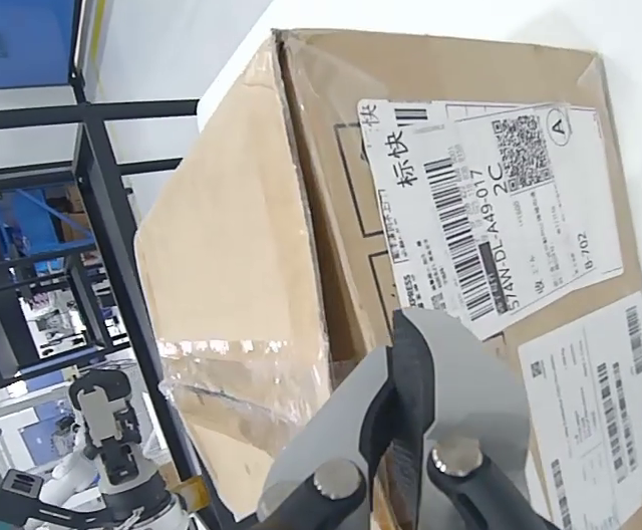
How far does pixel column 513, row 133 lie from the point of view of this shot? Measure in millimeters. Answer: Maybe 177 millimeters.
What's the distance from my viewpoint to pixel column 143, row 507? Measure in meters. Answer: Around 0.480 meters.
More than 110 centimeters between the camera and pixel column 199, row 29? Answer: Yes.
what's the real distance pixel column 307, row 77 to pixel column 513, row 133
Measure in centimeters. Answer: Approximately 8.2 centimeters.
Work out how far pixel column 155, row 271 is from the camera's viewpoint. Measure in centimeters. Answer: 35.7 centimeters from the camera.
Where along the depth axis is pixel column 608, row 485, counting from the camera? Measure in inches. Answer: Around 7.5 inches.
